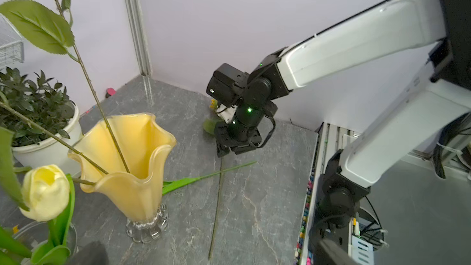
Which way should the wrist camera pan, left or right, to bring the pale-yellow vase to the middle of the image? left
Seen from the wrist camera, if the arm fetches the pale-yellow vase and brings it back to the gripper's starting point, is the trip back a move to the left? no
